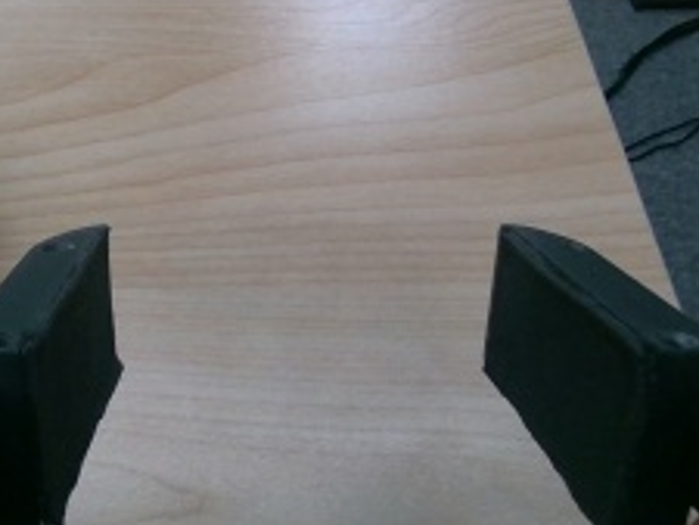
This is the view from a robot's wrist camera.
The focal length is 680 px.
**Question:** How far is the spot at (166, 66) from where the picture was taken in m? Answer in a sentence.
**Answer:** The spot at (166, 66) appears at a camera distance of 0.200 metres.

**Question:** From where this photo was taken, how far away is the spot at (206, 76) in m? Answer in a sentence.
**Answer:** The z-distance from the camera to the spot at (206, 76) is 0.198 metres.

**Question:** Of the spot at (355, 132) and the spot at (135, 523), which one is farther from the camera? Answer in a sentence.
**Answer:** Comparing how far the spot at (135, 523) and the spot at (355, 132) are from the camera, the farther is the spot at (355, 132).

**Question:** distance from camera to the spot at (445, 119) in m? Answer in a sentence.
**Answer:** The spot at (445, 119) lies at roughly 0.192 metres from the camera.

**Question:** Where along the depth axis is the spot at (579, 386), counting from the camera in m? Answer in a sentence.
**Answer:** The range from the camera to the spot at (579, 386) is 0.083 metres.

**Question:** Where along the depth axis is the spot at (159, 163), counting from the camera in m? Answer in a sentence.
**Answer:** From the lens, the spot at (159, 163) is about 0.179 metres away.

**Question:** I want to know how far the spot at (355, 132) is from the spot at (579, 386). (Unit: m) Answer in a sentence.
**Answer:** The distance separating the spot at (355, 132) and the spot at (579, 386) is roughly 0.119 metres.

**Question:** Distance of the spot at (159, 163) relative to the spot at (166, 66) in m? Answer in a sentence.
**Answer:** The distance separating the spot at (166, 66) and the spot at (159, 163) is roughly 0.039 metres.

